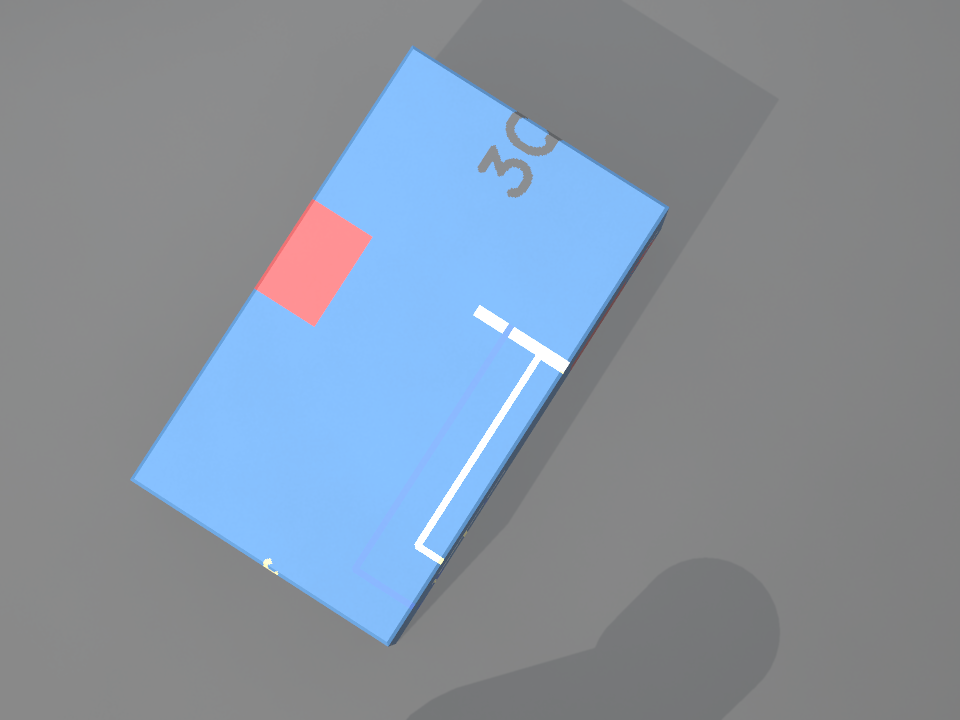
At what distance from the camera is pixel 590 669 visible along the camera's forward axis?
0.679m

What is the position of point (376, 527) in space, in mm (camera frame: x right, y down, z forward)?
(-24, 39, 640)

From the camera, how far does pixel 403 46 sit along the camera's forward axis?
69.3 cm

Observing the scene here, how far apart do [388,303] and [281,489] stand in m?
0.050

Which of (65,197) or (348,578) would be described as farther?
(65,197)

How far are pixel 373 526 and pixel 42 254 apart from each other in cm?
11.7

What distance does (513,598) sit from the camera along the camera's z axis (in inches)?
26.79

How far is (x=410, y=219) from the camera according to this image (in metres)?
0.646

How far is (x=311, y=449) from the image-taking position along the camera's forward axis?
64.2 cm

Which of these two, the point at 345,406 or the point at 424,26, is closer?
the point at 345,406

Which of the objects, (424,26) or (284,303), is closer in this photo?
(284,303)

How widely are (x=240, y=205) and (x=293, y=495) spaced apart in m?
0.087

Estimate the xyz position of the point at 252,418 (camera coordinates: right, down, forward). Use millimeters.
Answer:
(-53, 14, 642)

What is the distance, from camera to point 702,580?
0.680m

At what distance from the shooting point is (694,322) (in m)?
0.686

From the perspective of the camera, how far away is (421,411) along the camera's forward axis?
0.642 meters

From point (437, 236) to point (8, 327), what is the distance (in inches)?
4.60

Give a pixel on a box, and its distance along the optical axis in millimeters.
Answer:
[401, 346], 643 millimeters
